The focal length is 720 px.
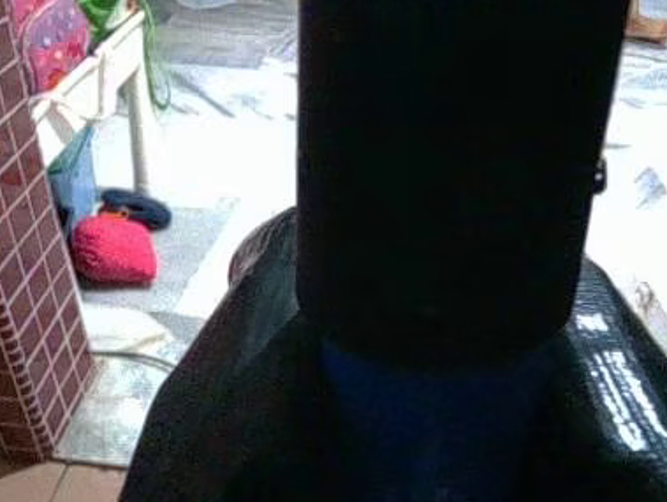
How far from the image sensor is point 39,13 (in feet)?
3.235

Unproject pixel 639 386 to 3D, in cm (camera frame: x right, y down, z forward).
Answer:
(2.6, 1.1, 6.1)

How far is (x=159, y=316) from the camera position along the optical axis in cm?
120.5

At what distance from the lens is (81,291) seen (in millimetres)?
1250

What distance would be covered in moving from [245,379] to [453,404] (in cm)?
1.7

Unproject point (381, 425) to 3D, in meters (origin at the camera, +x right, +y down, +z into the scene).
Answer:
(0.004, 0.015, 0.062)

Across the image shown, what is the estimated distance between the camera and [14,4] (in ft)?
3.125

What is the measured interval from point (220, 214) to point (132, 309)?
301 millimetres

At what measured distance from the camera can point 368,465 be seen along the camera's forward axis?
0.065 m

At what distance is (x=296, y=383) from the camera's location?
0.198 ft

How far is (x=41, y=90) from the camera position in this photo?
0.984 m

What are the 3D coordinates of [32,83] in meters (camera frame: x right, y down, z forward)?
(-0.412, -0.229, 0.970)

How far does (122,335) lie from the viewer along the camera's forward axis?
1.170 metres

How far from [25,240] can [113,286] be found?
38.9cm

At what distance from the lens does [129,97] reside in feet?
4.358
